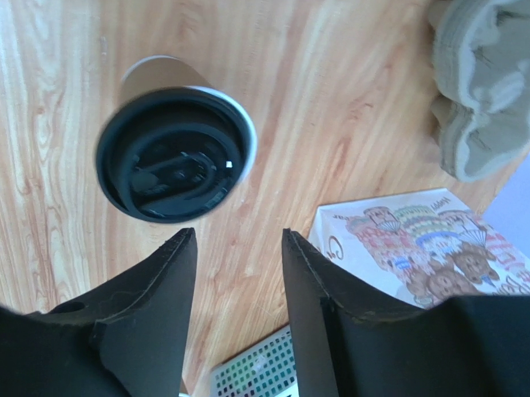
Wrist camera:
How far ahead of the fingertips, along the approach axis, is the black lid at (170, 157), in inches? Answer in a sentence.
The gripper's remaining advance to be level with the black lid at (170, 157) is 2.3 inches.
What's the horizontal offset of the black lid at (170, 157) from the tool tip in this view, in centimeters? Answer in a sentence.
Seen from the wrist camera, the black lid at (170, 157) is offset from the fingertips by 3.7 centimeters left.
